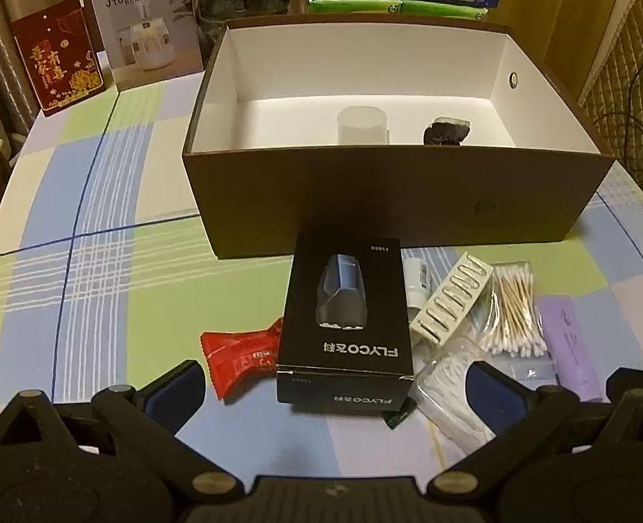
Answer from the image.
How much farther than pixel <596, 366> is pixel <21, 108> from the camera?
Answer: 97.1cm
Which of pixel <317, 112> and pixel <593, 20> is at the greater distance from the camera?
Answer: pixel <593, 20>
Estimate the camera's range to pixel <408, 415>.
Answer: 27.3cm
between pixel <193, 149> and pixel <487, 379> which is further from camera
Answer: pixel <193, 149>
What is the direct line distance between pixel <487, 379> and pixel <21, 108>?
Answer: 182.9cm
